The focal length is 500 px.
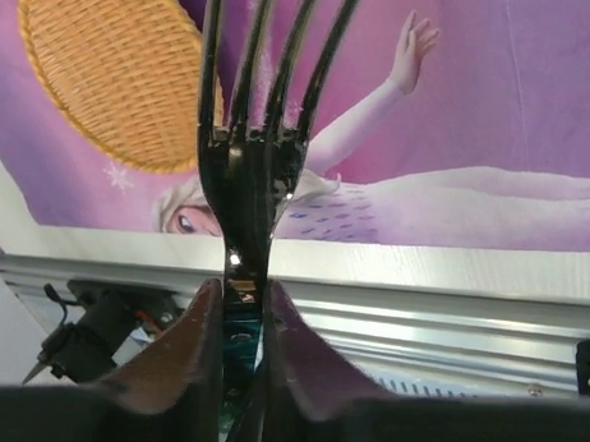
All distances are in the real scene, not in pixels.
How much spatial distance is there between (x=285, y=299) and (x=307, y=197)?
26.3 centimetres

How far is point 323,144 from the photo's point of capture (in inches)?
13.68

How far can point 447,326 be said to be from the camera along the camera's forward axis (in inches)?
16.52

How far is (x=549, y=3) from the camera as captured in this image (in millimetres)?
237

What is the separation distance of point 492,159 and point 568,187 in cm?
4.4

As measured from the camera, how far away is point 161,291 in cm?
58.8

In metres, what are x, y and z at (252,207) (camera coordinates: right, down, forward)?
(-0.011, -0.003, 0.130)

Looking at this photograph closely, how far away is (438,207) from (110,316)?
0.443 meters

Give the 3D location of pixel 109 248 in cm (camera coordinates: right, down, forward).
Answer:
(-22.0, 3.3, 57.7)

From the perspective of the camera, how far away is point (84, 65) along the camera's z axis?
37.9cm

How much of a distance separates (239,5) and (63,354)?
1.427 ft

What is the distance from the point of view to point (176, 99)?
36.1cm

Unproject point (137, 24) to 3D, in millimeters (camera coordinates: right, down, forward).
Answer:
(-108, -134, 331)

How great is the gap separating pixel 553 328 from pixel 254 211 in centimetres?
32.4

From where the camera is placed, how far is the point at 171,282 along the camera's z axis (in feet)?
1.863

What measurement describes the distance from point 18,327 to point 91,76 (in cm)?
63.6

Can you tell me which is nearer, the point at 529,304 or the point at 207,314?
the point at 207,314

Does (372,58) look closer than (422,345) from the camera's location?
Yes

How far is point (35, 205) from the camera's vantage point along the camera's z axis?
1.900 ft

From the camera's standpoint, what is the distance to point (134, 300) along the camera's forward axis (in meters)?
0.623

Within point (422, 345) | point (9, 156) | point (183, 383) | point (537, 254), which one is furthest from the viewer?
point (9, 156)

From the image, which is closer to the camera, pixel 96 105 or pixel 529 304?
pixel 529 304

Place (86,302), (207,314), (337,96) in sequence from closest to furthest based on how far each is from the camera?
(207,314) < (337,96) < (86,302)
